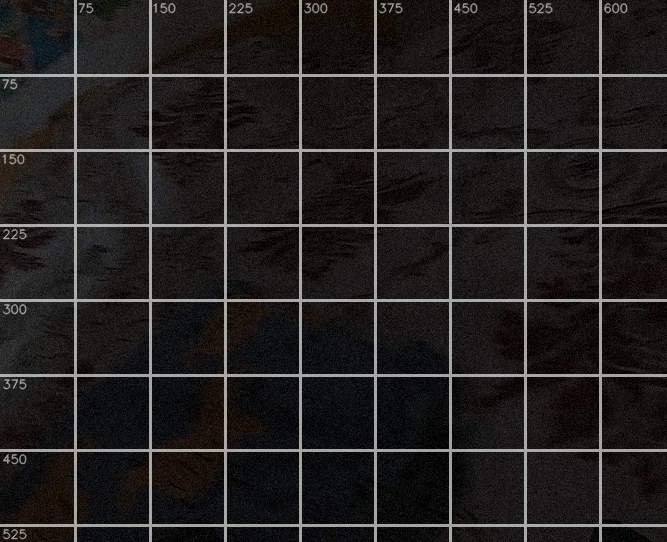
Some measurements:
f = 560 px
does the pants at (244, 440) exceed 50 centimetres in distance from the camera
nope

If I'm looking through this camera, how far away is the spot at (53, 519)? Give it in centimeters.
22.4 centimetres or so.

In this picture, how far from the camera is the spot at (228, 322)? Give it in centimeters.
Somewhere near 30.4 centimetres.

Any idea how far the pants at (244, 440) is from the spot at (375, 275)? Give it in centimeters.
16.2 centimetres or so.

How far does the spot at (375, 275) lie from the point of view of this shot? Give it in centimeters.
35.2 centimetres.

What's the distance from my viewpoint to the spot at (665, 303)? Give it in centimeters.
Roughly 21.6 centimetres.

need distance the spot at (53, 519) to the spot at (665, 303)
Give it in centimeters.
Somewhere around 29.1 centimetres.

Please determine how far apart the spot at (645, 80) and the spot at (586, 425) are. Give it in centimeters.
Roughly 36.5 centimetres in a straight line.

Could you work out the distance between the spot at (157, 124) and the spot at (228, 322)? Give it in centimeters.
About 46.4 centimetres apart.

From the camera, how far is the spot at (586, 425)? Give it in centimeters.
Roughly 18.1 centimetres.

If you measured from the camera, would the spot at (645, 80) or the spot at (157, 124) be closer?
That's the spot at (645, 80).

